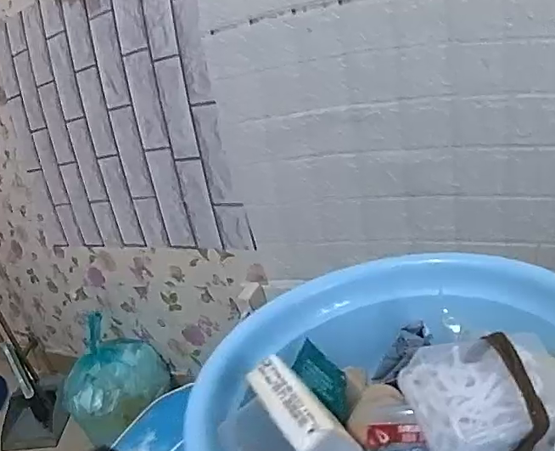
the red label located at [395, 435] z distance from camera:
0.220 meters
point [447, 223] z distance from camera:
0.763 meters
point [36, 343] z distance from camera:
1.650 meters
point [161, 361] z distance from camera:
1.262 meters
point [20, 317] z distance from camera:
1.622 meters
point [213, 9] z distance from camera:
0.797 meters
